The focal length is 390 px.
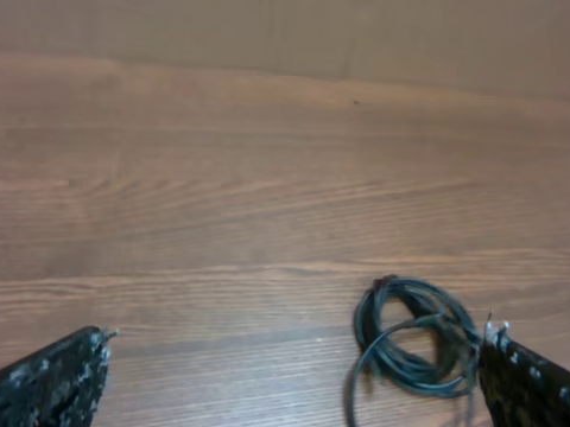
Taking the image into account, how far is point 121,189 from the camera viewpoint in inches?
16.65

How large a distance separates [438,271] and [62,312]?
375 mm

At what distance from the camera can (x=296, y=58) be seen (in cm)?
63.4

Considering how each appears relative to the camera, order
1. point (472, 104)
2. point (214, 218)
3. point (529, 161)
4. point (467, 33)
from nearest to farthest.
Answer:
1. point (214, 218)
2. point (529, 161)
3. point (467, 33)
4. point (472, 104)

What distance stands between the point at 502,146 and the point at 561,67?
0.283 m

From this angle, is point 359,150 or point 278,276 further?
point 359,150

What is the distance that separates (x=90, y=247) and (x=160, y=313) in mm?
98

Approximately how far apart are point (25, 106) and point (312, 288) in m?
0.414

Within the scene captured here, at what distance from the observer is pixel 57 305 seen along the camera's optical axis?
33.0 cm

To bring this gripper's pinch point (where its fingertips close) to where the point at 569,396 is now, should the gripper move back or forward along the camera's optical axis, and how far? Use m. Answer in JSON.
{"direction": "back", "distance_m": 0.031}

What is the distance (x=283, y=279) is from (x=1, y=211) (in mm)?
280

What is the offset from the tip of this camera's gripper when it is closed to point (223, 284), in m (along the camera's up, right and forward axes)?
(-0.034, -0.061, 0.276)

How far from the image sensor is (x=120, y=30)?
55.5 centimetres

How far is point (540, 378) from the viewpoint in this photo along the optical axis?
7.1 cm

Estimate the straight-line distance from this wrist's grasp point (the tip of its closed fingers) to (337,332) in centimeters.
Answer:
27.9

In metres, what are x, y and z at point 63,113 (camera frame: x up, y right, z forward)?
(0.124, -0.274, 0.484)

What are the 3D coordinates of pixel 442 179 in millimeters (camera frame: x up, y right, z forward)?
(48, 223, 538)

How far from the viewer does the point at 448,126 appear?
63.5cm

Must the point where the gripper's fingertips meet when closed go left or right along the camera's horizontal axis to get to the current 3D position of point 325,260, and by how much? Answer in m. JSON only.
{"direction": "right", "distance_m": 0.042}

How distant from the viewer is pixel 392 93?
0.670 meters

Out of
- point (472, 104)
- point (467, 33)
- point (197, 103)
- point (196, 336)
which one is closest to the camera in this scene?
point (196, 336)

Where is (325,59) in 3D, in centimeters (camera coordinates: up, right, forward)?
(25.8, 6.9, 64.5)

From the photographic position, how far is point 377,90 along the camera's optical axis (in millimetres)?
663

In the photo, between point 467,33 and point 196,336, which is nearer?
point 196,336

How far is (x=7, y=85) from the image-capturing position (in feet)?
1.632

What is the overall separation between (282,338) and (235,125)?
0.304 m

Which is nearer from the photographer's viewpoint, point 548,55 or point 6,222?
point 6,222
